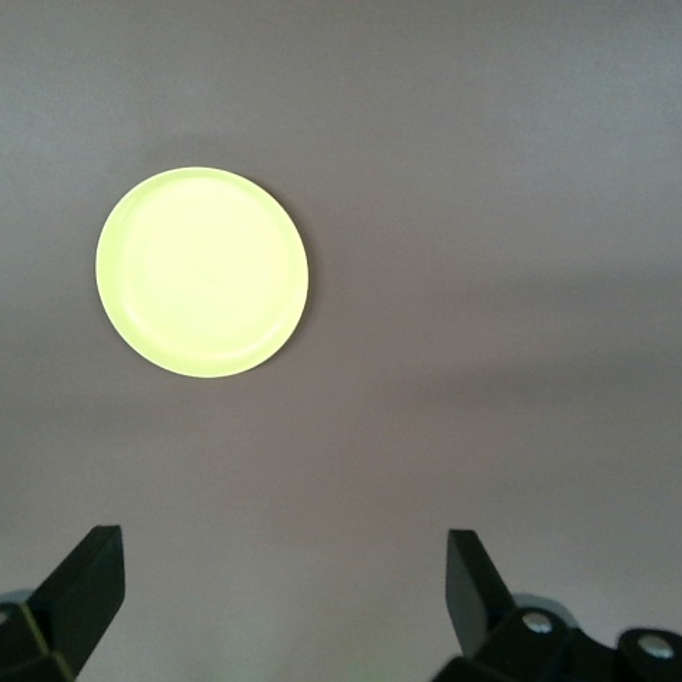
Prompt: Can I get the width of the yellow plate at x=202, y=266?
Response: 18.4 centimetres

